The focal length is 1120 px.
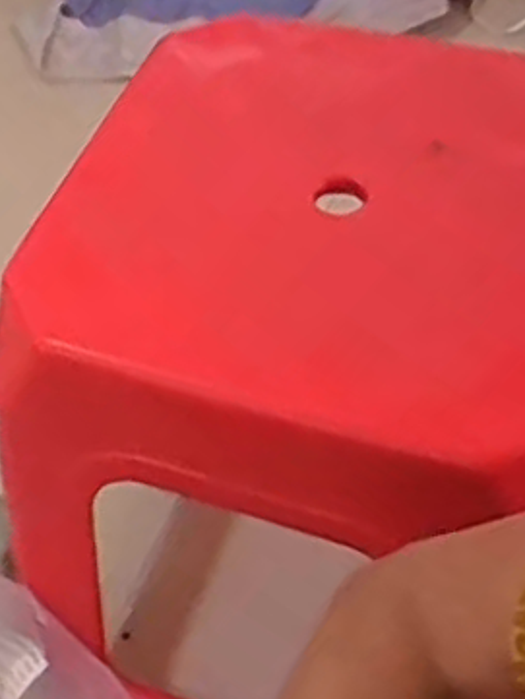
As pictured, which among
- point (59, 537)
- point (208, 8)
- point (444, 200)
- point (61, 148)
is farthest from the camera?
point (208, 8)

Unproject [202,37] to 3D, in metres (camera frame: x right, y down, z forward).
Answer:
(-0.039, -0.196, 0.707)

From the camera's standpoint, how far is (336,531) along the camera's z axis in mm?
544

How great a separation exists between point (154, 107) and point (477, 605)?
1.269ft

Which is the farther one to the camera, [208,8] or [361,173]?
[208,8]

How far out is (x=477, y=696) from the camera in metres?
0.37

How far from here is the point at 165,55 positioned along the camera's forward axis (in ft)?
2.27

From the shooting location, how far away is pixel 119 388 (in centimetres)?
53.5

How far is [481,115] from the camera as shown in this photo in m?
0.61

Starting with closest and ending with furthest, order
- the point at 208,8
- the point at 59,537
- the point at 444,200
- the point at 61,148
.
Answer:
the point at 444,200 → the point at 59,537 → the point at 61,148 → the point at 208,8

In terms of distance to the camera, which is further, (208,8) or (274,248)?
(208,8)

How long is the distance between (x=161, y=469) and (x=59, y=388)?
2.59 inches

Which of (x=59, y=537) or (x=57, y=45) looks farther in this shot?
(x=57, y=45)

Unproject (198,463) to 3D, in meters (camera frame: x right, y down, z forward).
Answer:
(-0.032, 0.056, 0.547)

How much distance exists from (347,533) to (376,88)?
257 millimetres

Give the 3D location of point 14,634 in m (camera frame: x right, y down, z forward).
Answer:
(-0.151, 0.173, 0.666)

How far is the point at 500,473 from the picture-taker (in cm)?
49.4

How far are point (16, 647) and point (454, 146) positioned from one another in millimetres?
386

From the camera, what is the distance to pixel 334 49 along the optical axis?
0.69m

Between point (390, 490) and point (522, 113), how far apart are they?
0.22 metres

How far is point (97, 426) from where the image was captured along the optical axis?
1.839 feet

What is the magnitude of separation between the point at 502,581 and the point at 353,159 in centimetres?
29.7

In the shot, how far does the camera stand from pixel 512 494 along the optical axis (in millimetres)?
495
